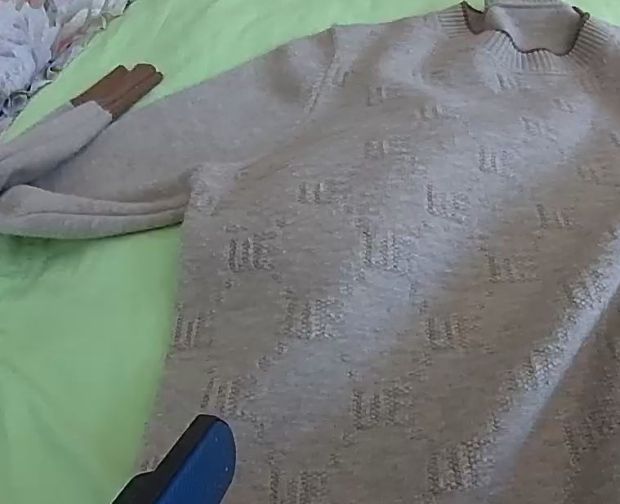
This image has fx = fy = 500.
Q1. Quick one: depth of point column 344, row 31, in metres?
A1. It's roughly 0.389 metres from the lens.

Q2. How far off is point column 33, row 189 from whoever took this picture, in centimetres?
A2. I'd say 30.2 centimetres.

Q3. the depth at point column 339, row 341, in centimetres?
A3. 21.4 centimetres, roughly.

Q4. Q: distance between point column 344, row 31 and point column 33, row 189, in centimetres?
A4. That's roughly 26.6 centimetres.

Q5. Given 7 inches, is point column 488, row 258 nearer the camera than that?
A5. no

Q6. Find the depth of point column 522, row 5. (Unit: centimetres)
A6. 36.4 centimetres.

